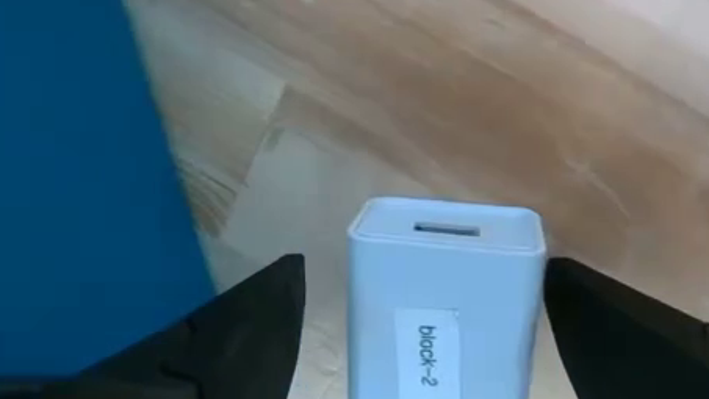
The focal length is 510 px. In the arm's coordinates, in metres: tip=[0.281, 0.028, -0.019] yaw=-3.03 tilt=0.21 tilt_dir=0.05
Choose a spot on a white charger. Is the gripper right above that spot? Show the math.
White charger: at (448, 257)
Where the gripper would land: (429, 277)
Error right in the image ≈ 0.005 m
Error up in the image ≈ 0.016 m
Image right, in the arm's axes = (cos(yaw), sin(yaw)) = (cos(-3.03), sin(-3.03)) = (-0.994, -0.111)
Image up, in the arm's axes = (-sin(yaw), cos(yaw)) = (0.111, -0.994)
Move = error right * image right + error up * image up = 0.005 * (-0.994, -0.111) + 0.016 * (0.111, -0.994) = (-0.003, -0.016) m
New position = tip + move = (0.281, 0.028) + (-0.003, -0.016) = (0.278, 0.012) m
Distance to move = sqrt((-0.003)^2 + (-0.016)^2) = 0.016 m
Lined up (within 0.02 m)? 0.016 < 0.02, so yes
